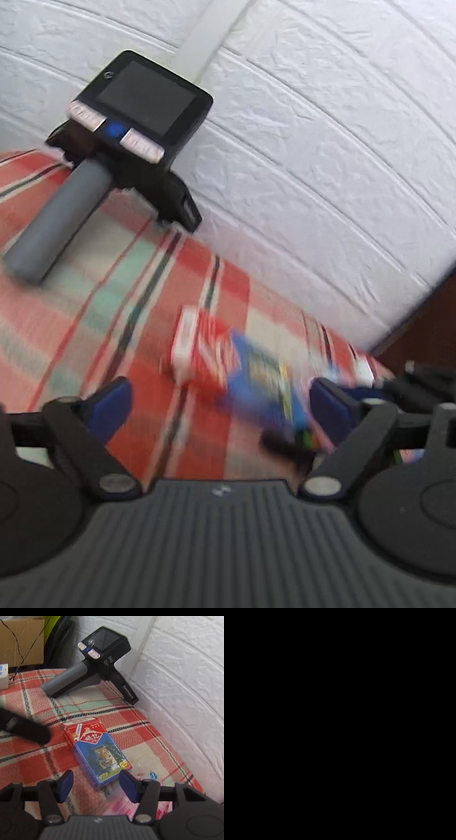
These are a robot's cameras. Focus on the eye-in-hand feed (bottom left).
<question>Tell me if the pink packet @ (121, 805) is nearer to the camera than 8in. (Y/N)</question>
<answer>Y.</answer>
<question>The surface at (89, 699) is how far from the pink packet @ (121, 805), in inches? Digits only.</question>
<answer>8.6</answer>
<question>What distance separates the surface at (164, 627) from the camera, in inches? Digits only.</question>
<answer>10.2</answer>
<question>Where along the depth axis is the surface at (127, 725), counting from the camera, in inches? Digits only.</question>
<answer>11.1</answer>
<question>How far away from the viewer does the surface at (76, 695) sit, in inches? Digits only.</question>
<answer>11.6</answer>
